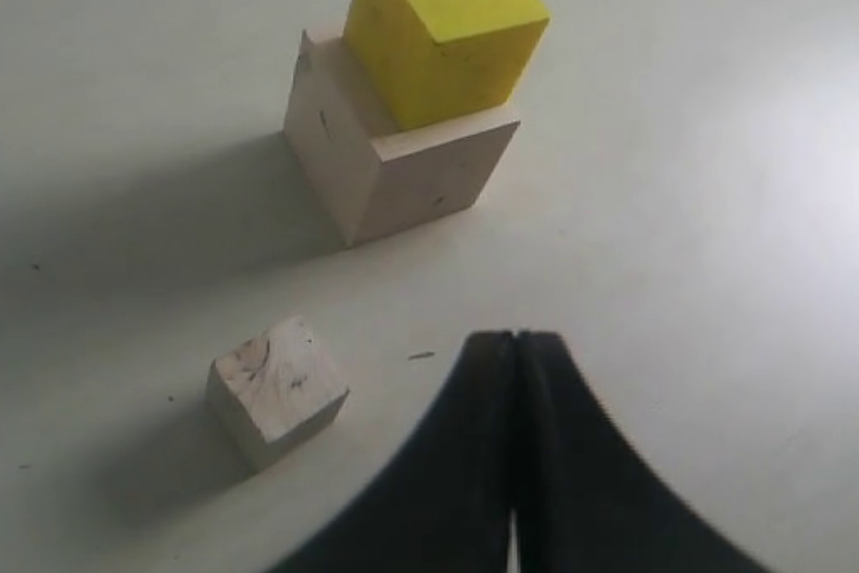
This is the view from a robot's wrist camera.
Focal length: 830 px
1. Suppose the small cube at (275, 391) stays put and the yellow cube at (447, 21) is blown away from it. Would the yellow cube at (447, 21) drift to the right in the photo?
yes
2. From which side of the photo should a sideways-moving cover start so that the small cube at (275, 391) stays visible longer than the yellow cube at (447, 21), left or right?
right
